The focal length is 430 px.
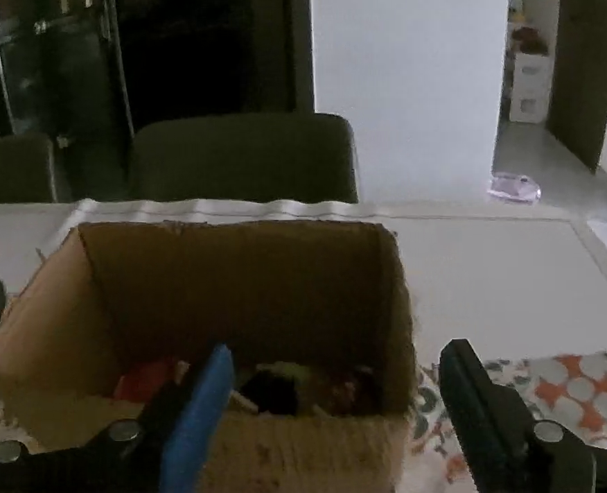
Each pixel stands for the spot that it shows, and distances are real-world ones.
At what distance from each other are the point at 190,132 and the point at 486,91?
98.7cm

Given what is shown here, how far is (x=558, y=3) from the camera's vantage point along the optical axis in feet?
8.148

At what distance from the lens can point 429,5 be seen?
107.5cm

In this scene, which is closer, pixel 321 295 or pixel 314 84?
pixel 321 295

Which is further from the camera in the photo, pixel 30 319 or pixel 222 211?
pixel 222 211

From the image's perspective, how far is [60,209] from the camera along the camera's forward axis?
66.9 cm

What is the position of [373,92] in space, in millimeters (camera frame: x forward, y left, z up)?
(1254, -214, 477)

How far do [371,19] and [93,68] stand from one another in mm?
1059

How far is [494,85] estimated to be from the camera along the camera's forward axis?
118.9cm

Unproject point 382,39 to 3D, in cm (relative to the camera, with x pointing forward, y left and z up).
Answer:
(115.6, -23.0, 61.9)

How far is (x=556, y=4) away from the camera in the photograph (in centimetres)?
249.9

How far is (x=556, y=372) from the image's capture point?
32.9cm

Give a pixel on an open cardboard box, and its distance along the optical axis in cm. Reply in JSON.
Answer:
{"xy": [205, 288], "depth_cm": 31.0}

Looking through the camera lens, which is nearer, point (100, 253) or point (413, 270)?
point (100, 253)

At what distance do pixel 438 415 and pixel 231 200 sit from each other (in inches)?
17.39

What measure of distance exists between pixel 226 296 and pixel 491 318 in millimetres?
263

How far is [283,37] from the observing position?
1.328 metres

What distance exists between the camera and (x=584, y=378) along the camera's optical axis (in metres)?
0.317
